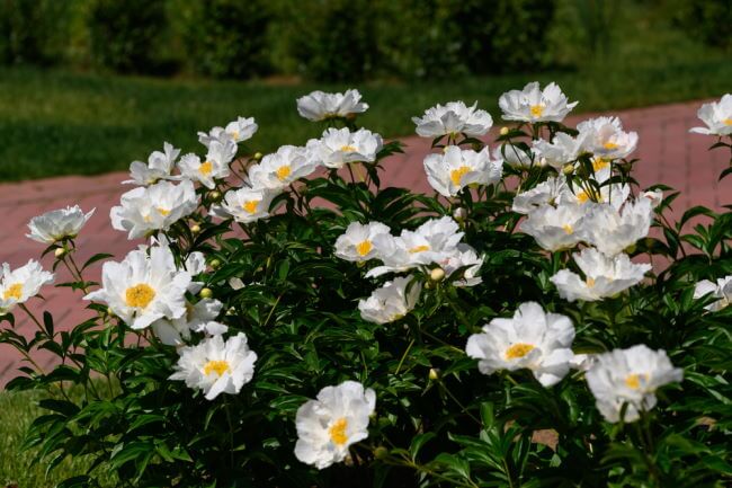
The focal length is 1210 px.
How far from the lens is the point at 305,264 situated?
9.17 ft

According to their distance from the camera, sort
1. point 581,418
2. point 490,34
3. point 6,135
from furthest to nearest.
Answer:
point 490,34
point 6,135
point 581,418

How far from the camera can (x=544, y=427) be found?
2277 millimetres

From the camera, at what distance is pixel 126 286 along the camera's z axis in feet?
7.80

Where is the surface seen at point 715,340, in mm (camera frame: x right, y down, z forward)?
(725, 201, 2500)

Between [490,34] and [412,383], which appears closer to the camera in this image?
[412,383]

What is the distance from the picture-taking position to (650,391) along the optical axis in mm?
1881

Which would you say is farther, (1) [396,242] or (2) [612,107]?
(2) [612,107]

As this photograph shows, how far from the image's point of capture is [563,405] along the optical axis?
7.62ft

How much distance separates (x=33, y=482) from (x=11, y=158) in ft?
14.1

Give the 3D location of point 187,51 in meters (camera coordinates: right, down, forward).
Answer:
(-1.63, -1.76, 11.05)

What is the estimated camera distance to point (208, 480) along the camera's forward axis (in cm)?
259

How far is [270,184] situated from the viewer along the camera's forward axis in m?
2.78

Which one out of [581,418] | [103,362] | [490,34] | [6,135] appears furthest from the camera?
[490,34]

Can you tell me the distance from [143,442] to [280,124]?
568cm

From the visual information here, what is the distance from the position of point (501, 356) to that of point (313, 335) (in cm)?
61

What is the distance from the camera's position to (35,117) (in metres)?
8.78

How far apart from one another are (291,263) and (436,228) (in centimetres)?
53

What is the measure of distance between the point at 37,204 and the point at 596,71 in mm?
5029

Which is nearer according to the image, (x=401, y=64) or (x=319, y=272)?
(x=319, y=272)

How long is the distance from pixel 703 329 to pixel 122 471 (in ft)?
4.27

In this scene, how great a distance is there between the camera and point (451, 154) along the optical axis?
2830 millimetres

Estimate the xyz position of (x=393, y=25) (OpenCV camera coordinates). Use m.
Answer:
(0.24, -1.87, 10.34)
